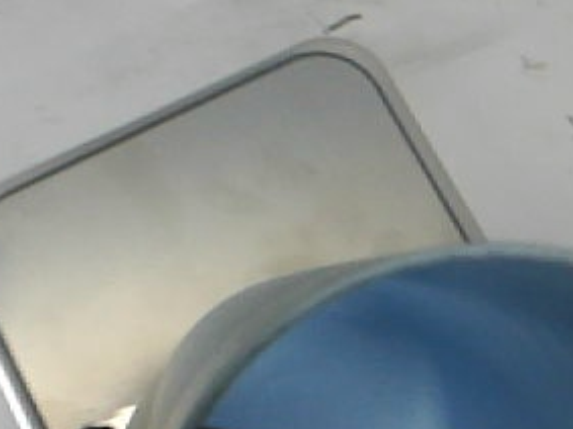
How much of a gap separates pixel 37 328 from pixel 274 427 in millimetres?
102

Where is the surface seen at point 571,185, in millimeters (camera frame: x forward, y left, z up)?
(353, -95, 9)

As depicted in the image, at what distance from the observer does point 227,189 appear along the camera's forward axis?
0.29 m

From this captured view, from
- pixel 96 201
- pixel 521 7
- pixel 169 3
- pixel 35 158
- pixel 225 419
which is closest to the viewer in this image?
pixel 225 419

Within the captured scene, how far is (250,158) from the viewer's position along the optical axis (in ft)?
0.96

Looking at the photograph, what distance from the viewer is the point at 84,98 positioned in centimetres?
32.9

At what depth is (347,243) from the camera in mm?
291

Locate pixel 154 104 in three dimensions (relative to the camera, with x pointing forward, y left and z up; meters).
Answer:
(0.332, 0.044, 0.037)

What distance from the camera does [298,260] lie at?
0.939 ft

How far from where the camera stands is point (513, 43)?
36.5 centimetres

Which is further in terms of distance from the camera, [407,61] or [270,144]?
[407,61]

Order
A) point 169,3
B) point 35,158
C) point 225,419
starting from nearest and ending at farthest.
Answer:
1. point 225,419
2. point 35,158
3. point 169,3

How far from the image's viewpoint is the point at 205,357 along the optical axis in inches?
8.69

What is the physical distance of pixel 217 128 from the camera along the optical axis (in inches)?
11.52

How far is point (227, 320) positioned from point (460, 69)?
0.501 feet

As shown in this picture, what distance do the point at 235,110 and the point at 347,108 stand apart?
34mm

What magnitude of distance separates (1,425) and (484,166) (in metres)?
0.18

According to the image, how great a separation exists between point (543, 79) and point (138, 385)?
0.18 meters

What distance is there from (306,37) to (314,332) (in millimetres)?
180

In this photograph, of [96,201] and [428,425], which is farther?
[96,201]

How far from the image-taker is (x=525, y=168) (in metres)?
0.35

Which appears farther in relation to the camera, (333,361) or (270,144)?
(270,144)

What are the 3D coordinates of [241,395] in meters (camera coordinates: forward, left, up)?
(0.191, 0.009, -0.035)
